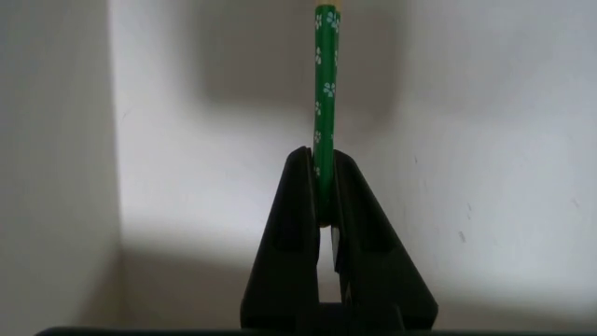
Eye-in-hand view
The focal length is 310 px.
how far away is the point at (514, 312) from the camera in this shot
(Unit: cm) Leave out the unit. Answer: 19.9
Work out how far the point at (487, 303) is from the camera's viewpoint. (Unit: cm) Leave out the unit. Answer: 19.6
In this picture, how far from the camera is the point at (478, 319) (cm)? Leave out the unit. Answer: 20.1
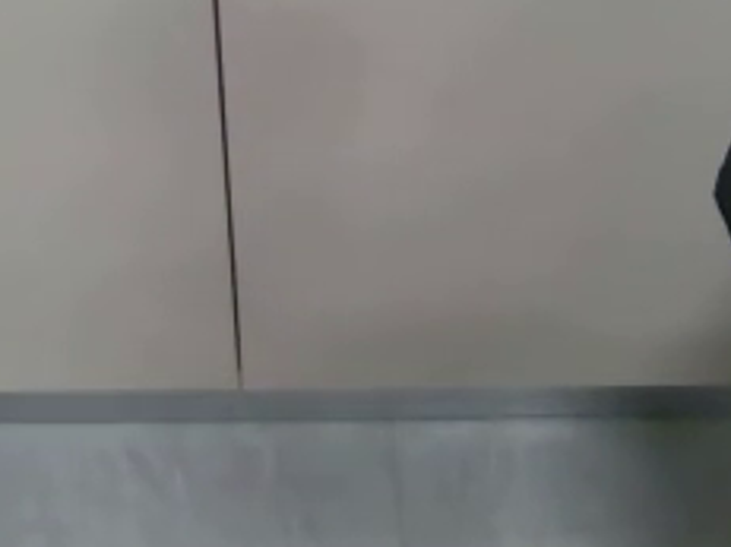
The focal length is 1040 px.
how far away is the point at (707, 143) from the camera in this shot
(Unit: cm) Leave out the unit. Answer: 63.0
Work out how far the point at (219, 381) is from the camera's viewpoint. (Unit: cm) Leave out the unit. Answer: 75.9
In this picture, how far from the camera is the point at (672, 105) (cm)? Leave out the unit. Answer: 60.7
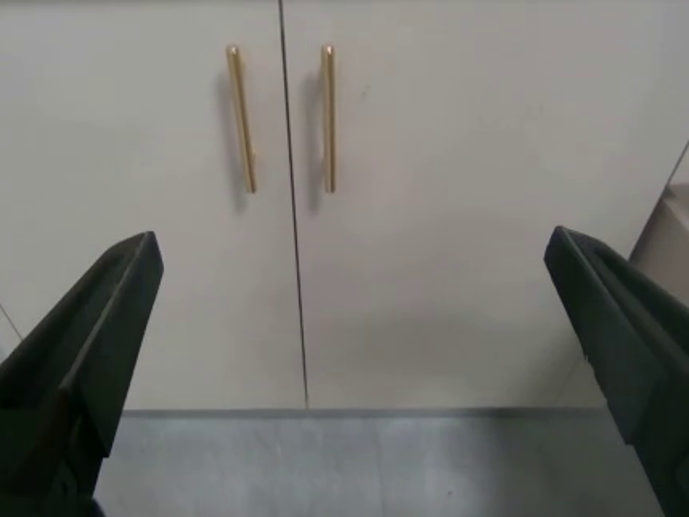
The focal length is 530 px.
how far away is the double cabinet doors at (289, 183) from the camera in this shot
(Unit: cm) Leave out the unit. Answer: 56.0
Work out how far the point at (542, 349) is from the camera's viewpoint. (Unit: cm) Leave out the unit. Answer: 77.1
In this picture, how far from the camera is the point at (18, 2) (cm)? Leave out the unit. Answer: 42.3
